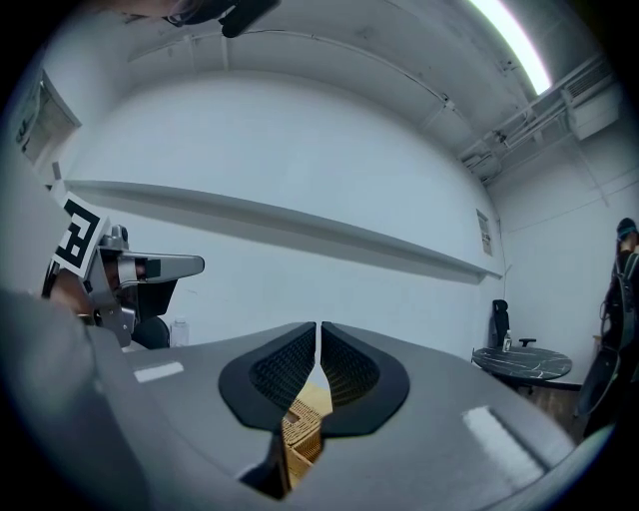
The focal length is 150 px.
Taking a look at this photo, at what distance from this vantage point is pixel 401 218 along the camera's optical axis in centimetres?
89.6

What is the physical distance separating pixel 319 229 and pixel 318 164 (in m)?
0.389

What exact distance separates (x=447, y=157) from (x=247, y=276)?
2.534 m

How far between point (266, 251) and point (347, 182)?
61.8cm

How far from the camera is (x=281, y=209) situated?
0.720 m

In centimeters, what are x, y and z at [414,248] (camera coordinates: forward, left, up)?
(95.8, -66.2, 2.8)

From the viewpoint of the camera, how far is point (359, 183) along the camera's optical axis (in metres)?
0.861

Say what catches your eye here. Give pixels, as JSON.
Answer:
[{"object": "box", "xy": [299, 426]}]

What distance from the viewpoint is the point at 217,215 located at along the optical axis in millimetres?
761

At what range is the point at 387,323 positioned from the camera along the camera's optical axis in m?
0.901

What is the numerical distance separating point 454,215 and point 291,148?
1505 millimetres

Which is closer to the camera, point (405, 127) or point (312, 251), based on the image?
point (312, 251)

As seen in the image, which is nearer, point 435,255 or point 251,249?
point 251,249

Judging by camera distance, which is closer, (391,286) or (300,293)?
(300,293)

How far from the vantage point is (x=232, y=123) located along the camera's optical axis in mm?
731

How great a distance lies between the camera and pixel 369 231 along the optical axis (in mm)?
820

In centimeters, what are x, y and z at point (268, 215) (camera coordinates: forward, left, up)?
(81.0, 29.5, 20.8)

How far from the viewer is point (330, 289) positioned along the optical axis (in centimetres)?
85.5
